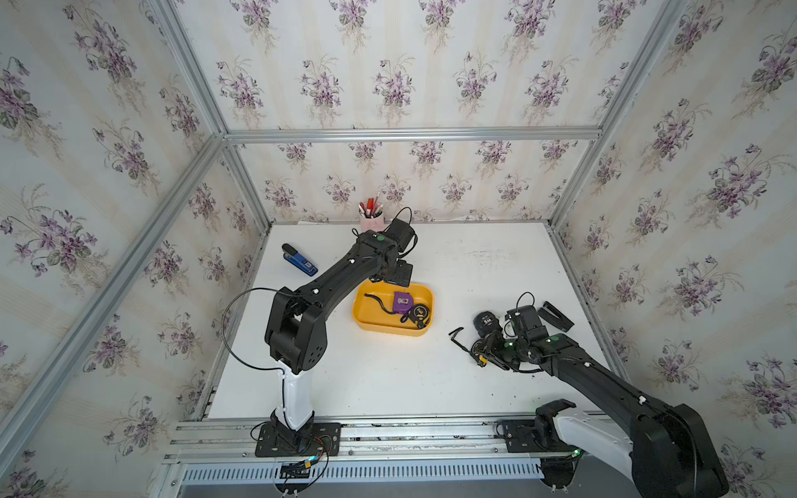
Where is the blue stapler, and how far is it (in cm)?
(293, 257), 108.0 cm
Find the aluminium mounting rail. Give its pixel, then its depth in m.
(436, 452), 0.739 m
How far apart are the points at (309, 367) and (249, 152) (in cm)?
81.2
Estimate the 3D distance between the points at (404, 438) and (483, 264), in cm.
61.9
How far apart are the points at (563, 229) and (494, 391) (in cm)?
75.2
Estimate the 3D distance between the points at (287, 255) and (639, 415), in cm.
103.8
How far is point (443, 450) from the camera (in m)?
0.74
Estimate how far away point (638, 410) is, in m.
0.45
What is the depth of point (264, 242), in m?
1.22
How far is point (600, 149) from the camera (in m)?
0.99
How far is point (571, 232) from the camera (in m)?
1.19
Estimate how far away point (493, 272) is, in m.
1.09
